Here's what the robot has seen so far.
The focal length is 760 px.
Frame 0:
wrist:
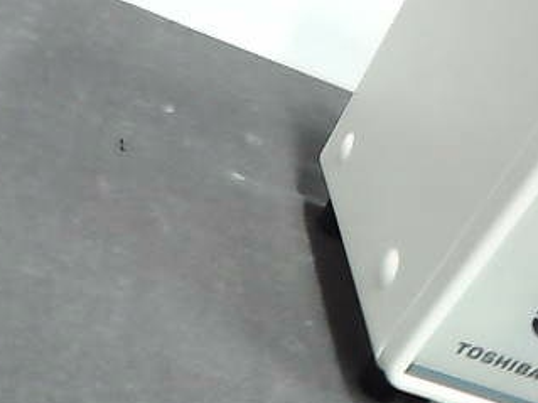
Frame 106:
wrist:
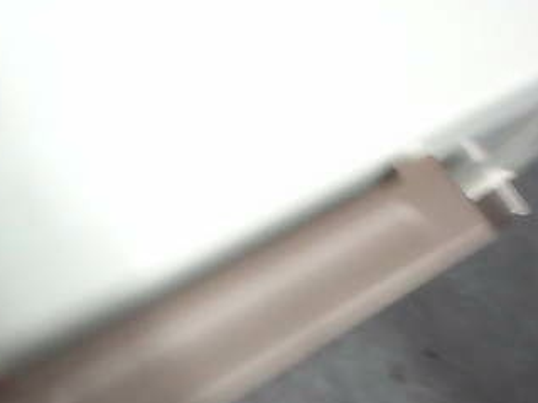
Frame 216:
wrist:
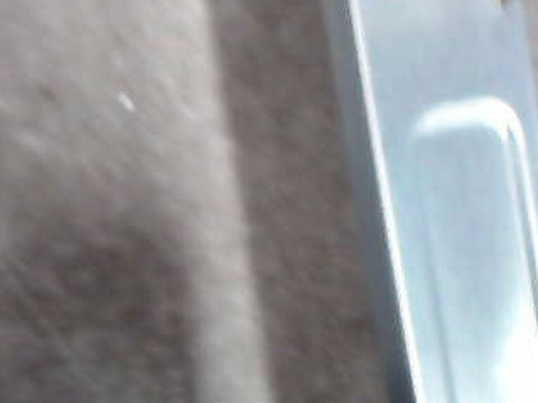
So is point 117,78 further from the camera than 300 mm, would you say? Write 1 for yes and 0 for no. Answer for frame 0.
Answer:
1
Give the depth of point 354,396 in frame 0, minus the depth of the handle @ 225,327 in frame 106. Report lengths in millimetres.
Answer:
197 mm
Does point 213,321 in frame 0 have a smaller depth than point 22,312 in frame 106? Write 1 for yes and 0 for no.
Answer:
0
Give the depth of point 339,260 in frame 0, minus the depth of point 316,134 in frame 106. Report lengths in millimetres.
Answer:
296 mm
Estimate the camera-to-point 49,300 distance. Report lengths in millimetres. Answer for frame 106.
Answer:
142 mm
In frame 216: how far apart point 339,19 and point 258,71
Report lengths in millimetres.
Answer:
44 mm
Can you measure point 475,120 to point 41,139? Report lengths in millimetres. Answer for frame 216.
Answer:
66 mm
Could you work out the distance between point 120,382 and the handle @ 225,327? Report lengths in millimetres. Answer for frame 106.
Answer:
25 mm
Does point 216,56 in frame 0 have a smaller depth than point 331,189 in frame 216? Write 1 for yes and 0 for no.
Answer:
0
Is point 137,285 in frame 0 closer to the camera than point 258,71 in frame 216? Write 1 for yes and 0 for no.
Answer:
0
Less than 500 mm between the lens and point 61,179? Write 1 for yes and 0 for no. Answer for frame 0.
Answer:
1
